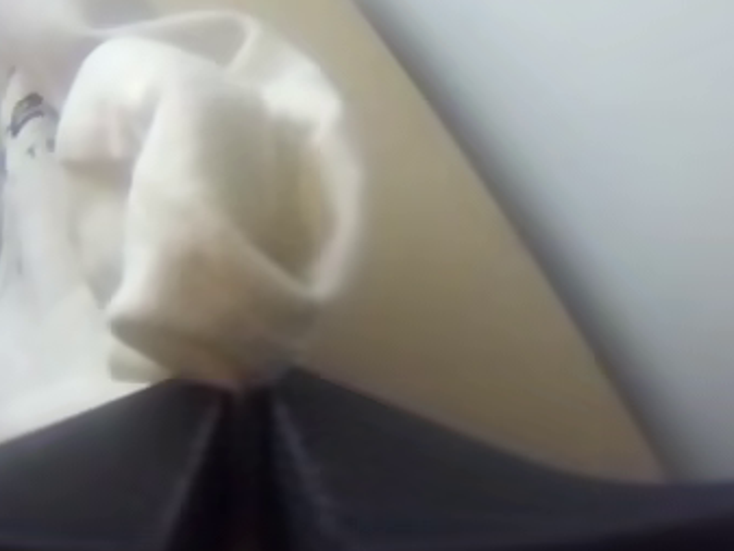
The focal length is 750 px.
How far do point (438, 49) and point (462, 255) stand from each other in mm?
452

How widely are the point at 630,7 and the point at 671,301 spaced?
1.069ft

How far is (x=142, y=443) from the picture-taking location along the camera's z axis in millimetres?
68

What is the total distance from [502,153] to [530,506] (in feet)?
3.08

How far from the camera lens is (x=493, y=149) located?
0.97 metres

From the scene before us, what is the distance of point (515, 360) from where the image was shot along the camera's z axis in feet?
2.08

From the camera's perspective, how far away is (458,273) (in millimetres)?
666

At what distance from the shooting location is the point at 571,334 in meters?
0.69

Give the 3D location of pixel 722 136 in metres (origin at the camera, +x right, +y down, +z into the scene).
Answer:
(0.372, -0.131, 0.706)

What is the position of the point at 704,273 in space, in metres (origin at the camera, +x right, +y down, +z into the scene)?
(0.364, 0.007, 0.747)

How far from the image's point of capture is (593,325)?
0.88m

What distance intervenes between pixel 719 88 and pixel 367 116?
37.3 cm

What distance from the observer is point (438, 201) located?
0.71 metres

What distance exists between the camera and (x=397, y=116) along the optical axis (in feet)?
2.51

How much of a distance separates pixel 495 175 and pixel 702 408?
407 mm

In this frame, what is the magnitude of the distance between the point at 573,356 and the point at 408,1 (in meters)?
0.62

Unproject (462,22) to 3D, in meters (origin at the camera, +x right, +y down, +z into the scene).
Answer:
(0.137, -0.339, 0.976)

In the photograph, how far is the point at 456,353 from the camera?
60.9 centimetres
